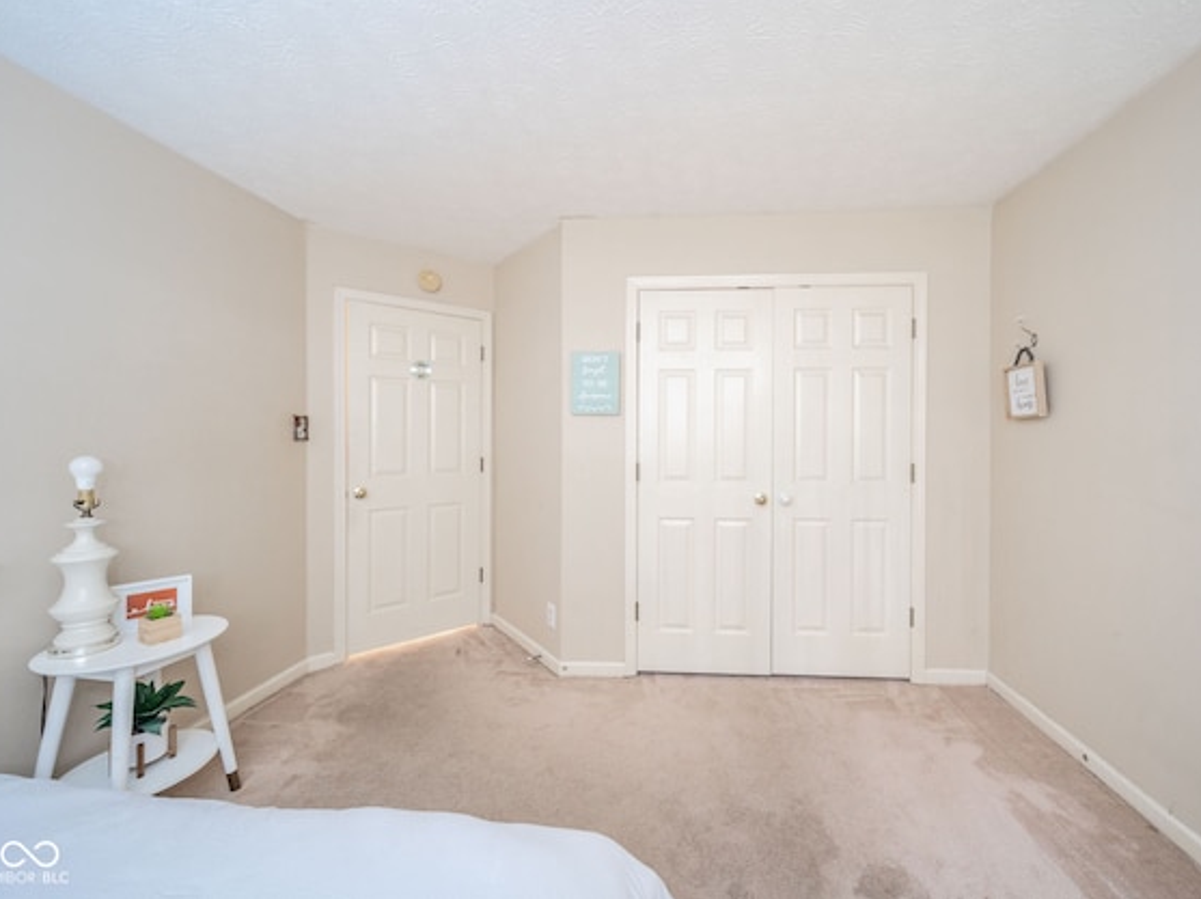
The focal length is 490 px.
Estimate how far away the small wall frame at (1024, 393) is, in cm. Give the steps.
Opposite edges: (1026, 363), (1026, 419)
Real size ≈ 24.0 cm
Size in the image = 419 − 363 = 56 px
Depth = focal length × real size ÷ size in the image = 490 × 24.0 ÷ 56 = 210.0 cm
